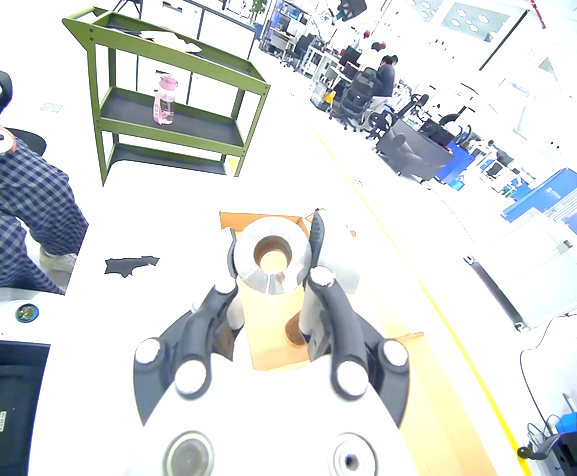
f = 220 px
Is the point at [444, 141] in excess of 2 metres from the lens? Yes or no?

yes

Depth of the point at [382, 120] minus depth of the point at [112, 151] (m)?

2.70 metres

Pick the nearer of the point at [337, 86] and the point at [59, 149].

the point at [59, 149]

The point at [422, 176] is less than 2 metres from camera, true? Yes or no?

no

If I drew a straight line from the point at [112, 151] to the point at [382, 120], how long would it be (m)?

4.15 metres

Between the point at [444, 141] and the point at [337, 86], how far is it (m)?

2.00 metres

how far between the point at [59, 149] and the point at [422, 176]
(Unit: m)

4.16 metres

